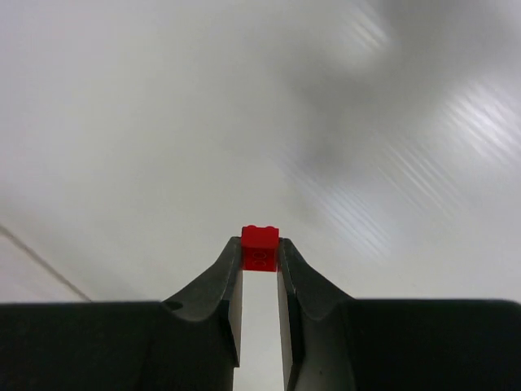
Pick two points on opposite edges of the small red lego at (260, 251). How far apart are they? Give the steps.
Physical size ≈ 2.0 cm
Opposite edges: (260, 227), (260, 270)
Size in pixels = 270 - 227 = 43 px
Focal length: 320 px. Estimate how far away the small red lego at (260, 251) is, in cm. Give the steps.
Depth = focal length * physical size / size in pixels = 320 * 2.0 / 43 = 14.9 cm
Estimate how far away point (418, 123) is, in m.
0.17
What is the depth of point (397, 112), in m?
0.17
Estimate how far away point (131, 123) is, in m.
0.24
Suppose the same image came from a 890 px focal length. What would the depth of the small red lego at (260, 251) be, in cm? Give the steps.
Depth = focal length * physical size / size in pixels = 890 * 2.0 / 43 = 41.4 cm
